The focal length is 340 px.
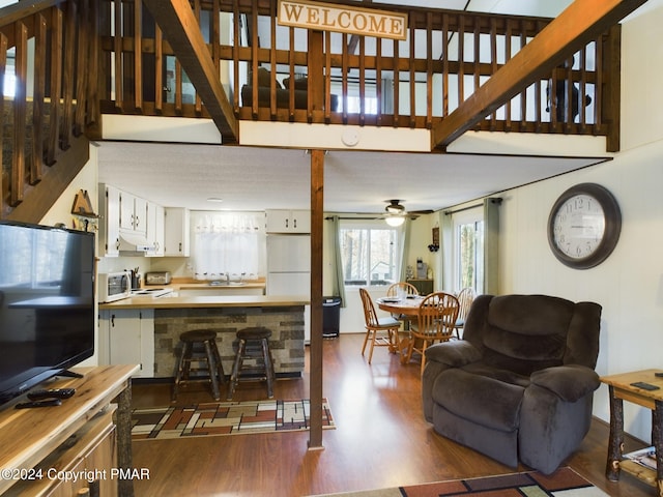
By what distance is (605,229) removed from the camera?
2631 mm

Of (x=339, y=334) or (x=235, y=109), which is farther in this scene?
(x=339, y=334)

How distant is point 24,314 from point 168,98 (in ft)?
10.0

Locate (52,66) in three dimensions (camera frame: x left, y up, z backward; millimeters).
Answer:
(1462, 952, -1782)

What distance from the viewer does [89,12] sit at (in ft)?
6.79

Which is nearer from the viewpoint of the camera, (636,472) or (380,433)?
(636,472)

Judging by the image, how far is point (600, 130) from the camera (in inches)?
103

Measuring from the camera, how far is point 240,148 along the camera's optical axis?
2.37 m

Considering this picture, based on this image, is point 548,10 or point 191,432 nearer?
point 191,432

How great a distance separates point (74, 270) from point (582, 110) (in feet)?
11.3

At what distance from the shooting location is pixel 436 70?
8.21ft

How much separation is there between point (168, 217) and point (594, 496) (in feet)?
18.2

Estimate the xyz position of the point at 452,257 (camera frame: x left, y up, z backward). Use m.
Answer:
(-1.92, -0.14, -5.42)

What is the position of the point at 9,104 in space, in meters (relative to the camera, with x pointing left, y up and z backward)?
(1.98, 0.89, -2.09)

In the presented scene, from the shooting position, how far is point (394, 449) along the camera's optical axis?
2.39m

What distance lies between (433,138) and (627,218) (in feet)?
5.17

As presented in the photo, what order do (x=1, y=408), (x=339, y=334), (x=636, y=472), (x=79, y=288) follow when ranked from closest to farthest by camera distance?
1. (x=1, y=408)
2. (x=79, y=288)
3. (x=636, y=472)
4. (x=339, y=334)

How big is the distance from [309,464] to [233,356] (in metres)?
1.74

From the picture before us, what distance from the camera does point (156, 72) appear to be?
81.2 inches

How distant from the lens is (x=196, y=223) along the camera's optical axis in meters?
5.70

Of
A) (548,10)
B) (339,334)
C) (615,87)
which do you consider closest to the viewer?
(615,87)

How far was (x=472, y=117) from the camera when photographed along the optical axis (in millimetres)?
1880

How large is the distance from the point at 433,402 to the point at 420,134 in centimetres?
203
